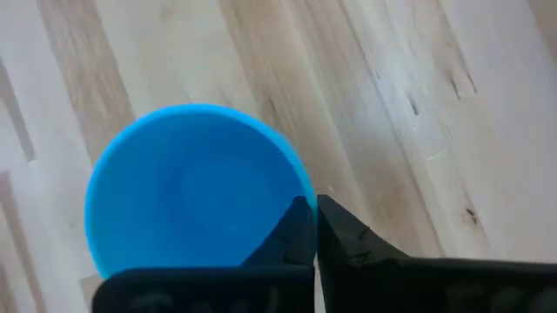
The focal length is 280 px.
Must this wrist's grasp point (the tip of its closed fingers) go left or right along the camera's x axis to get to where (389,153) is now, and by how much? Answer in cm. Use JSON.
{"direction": "right", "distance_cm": 6.0}

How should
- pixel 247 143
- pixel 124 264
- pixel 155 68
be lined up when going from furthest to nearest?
1. pixel 155 68
2. pixel 247 143
3. pixel 124 264

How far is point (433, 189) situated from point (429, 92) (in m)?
0.06

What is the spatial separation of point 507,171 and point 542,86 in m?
0.05

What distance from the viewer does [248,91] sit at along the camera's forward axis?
0.19 meters

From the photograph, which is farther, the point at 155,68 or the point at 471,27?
the point at 155,68

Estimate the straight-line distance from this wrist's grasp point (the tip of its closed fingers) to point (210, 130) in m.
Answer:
0.06

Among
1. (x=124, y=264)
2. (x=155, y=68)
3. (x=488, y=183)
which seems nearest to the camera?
(x=124, y=264)

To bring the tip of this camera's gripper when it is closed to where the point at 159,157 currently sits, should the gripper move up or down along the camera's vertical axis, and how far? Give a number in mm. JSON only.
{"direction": "up", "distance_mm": 19}

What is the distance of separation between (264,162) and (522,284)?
124 millimetres

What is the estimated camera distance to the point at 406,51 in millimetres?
178

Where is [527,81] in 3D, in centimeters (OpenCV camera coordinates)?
(14.9, -4.6, 16.8)

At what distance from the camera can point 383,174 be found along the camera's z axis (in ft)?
0.59

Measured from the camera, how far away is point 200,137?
5.43 inches

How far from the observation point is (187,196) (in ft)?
0.48

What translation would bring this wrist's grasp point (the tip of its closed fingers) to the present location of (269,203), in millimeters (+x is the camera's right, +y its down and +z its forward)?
(-16, 6, 44)

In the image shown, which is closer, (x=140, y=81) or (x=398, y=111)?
(x=398, y=111)

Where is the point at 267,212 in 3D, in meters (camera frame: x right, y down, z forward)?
(-0.006, 0.029, 0.153)

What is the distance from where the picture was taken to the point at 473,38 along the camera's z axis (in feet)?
0.57

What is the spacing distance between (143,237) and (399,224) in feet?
0.48

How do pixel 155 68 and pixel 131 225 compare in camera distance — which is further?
pixel 155 68

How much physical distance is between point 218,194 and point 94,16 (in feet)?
0.57

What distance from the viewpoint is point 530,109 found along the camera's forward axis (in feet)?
0.55

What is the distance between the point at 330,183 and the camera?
18.6cm

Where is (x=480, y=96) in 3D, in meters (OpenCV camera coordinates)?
(0.124, -0.038, 0.172)

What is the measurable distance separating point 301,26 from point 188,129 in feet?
0.37

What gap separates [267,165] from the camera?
0.501 ft
